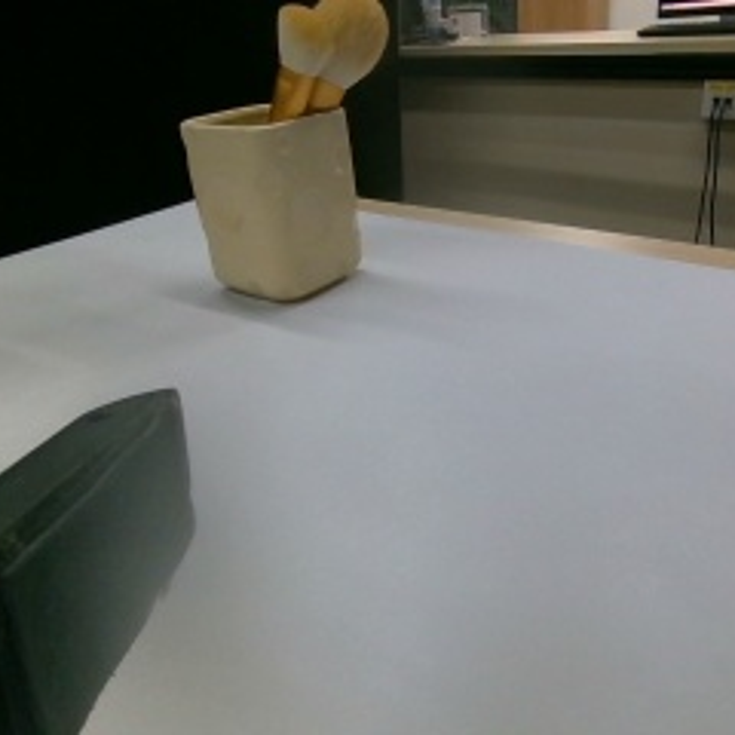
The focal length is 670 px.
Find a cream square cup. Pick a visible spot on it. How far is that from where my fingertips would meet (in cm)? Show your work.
Where the fingertips would meet: at (504, 405), depth: about 11.2 cm
Cream square cup: at (271, 169), depth: about 37.8 cm
Forward = object depth - fingertip depth = 37.8 - 11.2 = 26.6 cm
Right of the fingertips: about -11.2 cm
Down from the fingertips: about -11.8 cm
Straight-line distance = sqrt(forward^2 + right^2 + down^2) = sqrt(26.6^2 + (-11.2)^2 + (-11.8)^2) = 31.2 cm
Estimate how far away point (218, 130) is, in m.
0.38
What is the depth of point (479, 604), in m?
0.20
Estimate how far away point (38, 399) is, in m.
0.33
